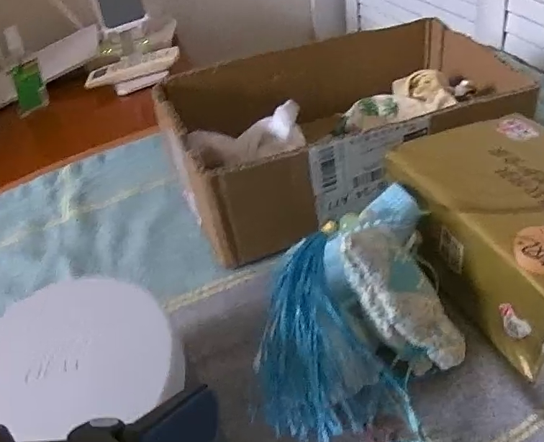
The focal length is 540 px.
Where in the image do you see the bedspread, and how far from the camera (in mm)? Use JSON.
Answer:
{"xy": [105, 212], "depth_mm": 381}

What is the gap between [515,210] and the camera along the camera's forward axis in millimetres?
220

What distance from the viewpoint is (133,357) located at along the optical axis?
0.599 ft

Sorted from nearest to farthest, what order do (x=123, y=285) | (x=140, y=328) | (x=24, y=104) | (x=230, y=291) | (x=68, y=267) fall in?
1. (x=140, y=328)
2. (x=123, y=285)
3. (x=230, y=291)
4. (x=68, y=267)
5. (x=24, y=104)

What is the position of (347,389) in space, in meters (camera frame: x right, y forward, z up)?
(0.028, 0.201, -0.066)

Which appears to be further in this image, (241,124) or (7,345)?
(241,124)

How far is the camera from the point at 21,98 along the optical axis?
0.705 metres

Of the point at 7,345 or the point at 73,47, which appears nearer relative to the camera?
the point at 7,345

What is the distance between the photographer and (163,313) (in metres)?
0.197

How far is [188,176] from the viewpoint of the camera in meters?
0.317

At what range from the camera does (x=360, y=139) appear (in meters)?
0.283

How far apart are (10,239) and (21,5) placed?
626 millimetres

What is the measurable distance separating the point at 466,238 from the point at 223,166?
169 mm

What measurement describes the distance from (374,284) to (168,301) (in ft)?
0.454

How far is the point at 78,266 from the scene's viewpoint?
0.339 meters

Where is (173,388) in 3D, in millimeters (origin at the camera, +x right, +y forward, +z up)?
(-35, 175, -56)

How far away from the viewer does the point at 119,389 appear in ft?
0.568
